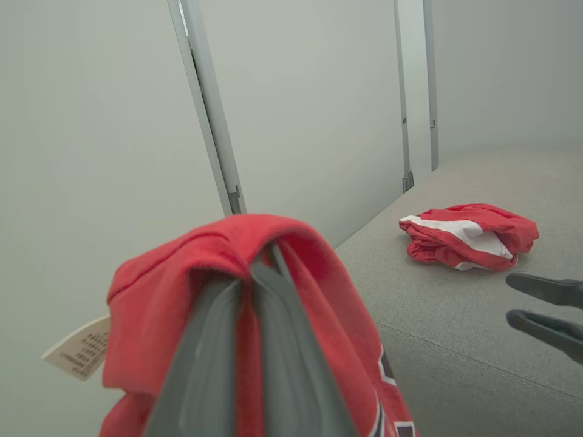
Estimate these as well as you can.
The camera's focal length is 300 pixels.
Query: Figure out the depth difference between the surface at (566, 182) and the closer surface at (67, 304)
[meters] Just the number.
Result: 0.27
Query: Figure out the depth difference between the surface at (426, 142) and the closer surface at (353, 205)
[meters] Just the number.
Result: 0.28
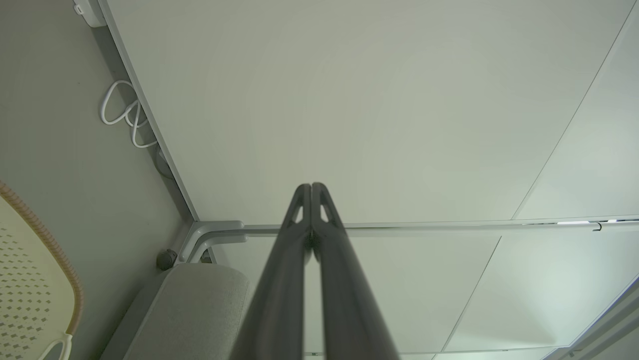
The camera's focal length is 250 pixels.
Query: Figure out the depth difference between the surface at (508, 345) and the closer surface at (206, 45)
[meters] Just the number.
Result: 0.88
